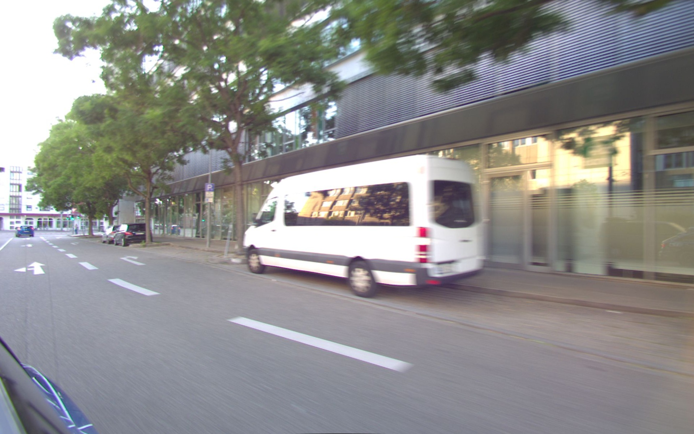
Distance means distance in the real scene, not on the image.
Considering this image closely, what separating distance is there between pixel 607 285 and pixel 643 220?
1.57 m

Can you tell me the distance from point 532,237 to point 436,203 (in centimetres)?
487

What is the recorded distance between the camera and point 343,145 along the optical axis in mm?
12473

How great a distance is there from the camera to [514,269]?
31.4 feet

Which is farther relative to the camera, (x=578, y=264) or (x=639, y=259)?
(x=578, y=264)

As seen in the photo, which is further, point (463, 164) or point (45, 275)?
point (45, 275)

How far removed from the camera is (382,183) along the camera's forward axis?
21.6 feet

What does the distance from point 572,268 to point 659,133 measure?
3525 mm

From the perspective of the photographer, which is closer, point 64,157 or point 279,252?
point 279,252

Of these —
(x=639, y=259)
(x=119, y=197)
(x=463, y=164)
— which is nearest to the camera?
(x=463, y=164)

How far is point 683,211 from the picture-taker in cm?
715

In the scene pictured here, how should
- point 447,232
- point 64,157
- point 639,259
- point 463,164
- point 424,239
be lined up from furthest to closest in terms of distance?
point 64,157, point 639,259, point 463,164, point 447,232, point 424,239

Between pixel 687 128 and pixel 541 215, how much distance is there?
3.36m

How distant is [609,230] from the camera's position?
8043mm

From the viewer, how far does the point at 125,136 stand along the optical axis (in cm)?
970

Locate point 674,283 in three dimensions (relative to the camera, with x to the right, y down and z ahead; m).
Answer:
(6.92, 1.36, 7.50)

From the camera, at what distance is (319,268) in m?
7.80

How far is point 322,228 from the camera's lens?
7744mm

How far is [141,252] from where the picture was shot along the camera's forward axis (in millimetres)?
19363

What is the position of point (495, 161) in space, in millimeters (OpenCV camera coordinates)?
(4399, -1515, 10340)

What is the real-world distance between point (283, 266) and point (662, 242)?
819 centimetres

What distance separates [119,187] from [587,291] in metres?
33.0

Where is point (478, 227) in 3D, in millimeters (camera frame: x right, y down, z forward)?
(2555, 218, 6721)
